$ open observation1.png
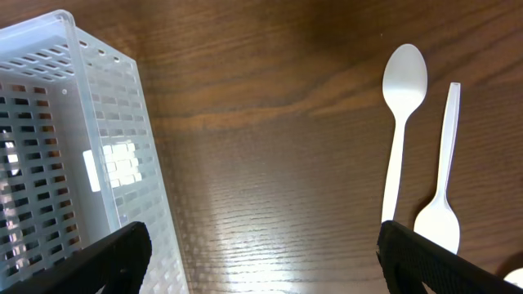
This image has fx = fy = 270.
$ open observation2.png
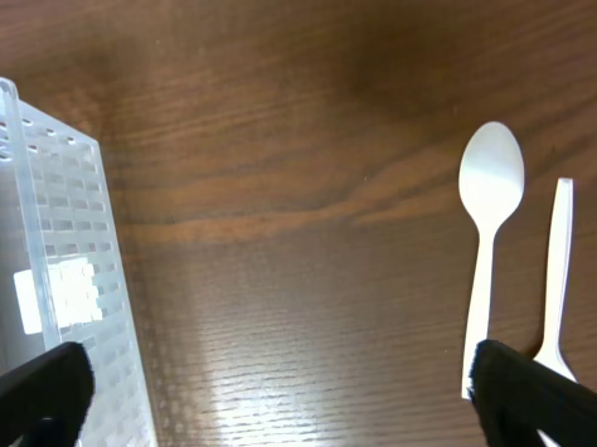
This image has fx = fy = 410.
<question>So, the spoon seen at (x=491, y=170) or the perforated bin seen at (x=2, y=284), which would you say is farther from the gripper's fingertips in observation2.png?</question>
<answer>The perforated bin.</answer>
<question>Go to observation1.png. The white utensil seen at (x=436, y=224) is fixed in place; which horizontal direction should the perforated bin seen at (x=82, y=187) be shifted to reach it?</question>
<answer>Right.</answer>
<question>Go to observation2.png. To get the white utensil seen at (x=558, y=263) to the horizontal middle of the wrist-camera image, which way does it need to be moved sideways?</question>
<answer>Left.</answer>
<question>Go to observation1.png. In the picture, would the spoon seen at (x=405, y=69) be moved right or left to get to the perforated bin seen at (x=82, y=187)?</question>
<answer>Left.</answer>
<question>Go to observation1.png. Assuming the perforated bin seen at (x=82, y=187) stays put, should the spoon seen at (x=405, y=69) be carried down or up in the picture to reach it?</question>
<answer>Down.</answer>
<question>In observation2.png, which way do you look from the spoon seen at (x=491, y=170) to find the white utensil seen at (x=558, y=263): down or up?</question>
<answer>Down.</answer>
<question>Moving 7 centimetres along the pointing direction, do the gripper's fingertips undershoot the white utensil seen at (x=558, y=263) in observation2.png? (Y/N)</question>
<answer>Y.</answer>
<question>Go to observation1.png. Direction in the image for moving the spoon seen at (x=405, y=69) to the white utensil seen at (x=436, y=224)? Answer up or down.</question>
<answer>Down.</answer>
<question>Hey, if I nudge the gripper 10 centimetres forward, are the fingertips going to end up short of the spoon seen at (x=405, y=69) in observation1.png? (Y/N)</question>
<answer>Y.</answer>
